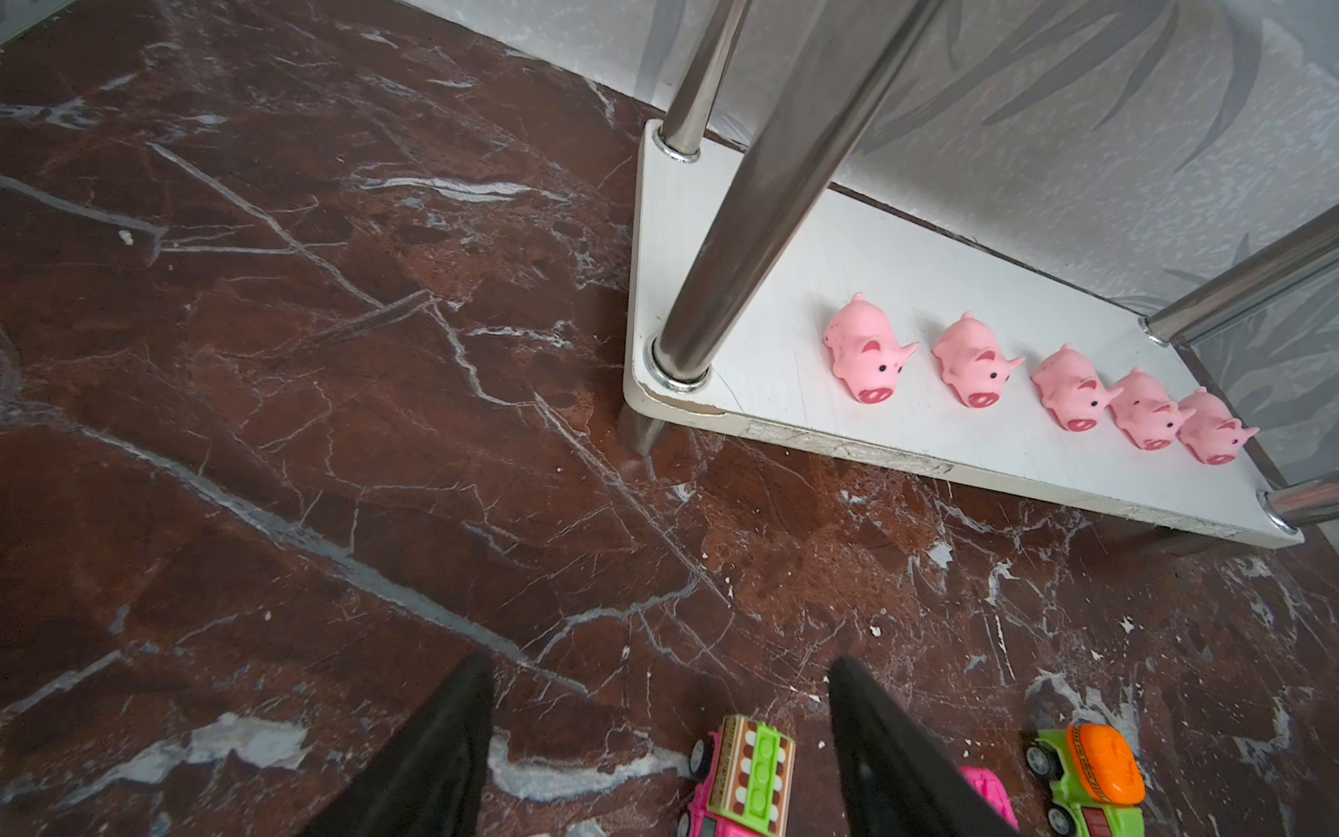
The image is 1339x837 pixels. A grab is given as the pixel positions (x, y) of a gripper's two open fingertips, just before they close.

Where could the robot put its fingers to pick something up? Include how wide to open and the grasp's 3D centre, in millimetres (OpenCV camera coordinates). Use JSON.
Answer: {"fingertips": [[829, 296], [880, 426]], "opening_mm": 76, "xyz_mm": [94, -28, 238]}

